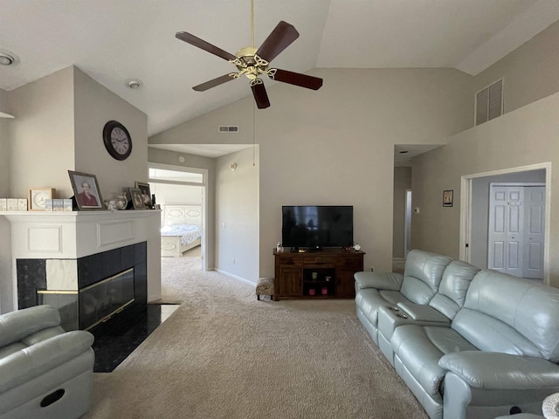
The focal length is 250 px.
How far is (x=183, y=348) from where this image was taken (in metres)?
2.66

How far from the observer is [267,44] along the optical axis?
174cm

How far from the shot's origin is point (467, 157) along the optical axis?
4145mm

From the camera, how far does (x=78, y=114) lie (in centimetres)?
264

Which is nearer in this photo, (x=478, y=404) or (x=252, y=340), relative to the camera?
(x=478, y=404)

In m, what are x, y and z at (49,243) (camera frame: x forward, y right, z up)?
(2.56, -2.38, -0.36)

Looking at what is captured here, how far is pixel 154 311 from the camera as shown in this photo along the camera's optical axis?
3.60m

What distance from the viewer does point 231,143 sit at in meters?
4.55

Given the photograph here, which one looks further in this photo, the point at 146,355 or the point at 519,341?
the point at 146,355

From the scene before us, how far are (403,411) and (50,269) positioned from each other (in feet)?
11.5

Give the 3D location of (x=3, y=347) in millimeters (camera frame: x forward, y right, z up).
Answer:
(1799, -2006, -1005)

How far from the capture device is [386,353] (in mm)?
2389

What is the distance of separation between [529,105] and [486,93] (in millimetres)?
1494

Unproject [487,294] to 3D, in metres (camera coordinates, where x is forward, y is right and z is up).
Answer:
(2.03, 1.70, -0.70)

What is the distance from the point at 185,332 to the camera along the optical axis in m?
3.01

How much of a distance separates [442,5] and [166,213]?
29.9ft

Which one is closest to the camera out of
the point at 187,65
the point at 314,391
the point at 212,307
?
the point at 314,391

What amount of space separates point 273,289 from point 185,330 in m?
1.46

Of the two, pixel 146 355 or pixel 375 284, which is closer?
pixel 146 355

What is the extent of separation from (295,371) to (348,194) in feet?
10.2

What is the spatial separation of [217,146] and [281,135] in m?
1.24

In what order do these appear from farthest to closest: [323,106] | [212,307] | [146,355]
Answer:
1. [323,106]
2. [212,307]
3. [146,355]

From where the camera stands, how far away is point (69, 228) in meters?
2.54
